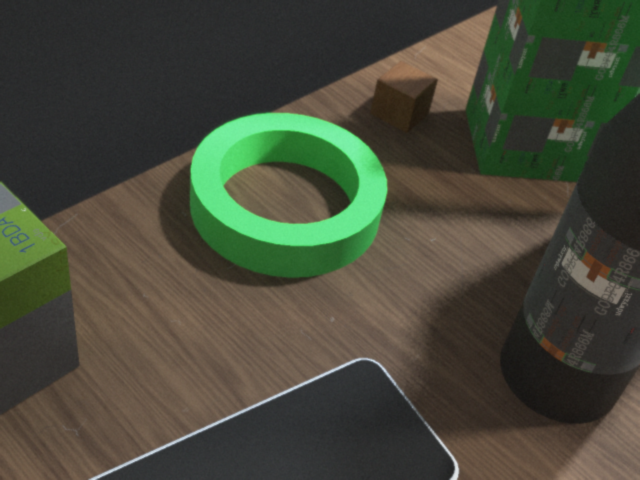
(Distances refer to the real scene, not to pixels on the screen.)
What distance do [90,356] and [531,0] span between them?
28.7 centimetres

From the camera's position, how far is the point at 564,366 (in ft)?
1.29

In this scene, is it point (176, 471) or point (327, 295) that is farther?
point (327, 295)

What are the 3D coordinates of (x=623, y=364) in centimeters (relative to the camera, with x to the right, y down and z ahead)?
(13.2, 5.4, 38.5)

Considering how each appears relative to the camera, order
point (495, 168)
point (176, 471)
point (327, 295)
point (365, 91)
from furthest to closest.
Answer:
point (365, 91) > point (495, 168) > point (327, 295) > point (176, 471)

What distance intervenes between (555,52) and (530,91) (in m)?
0.03

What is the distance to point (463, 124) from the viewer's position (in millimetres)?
570

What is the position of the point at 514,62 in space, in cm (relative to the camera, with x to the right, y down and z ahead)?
(10.7, -9.7, 48.6)

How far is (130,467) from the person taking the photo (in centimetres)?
36.4

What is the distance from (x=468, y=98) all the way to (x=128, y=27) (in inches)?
54.38

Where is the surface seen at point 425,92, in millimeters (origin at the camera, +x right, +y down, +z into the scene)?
(65, -91, 545)

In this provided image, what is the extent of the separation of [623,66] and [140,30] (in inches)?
58.13

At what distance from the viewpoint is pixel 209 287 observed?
44.7 cm

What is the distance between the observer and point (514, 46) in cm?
48.8

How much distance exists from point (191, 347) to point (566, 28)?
25.3 centimetres

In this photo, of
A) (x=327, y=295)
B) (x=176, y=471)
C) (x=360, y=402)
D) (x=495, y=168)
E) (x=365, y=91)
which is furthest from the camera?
(x=365, y=91)

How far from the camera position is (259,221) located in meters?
0.45

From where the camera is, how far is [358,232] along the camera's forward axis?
1.493 ft

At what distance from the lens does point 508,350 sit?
42.6 centimetres

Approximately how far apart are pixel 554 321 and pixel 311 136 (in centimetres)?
18.8

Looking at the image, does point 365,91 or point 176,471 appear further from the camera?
point 365,91

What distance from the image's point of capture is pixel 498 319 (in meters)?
0.46

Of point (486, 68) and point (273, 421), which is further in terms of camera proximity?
point (486, 68)
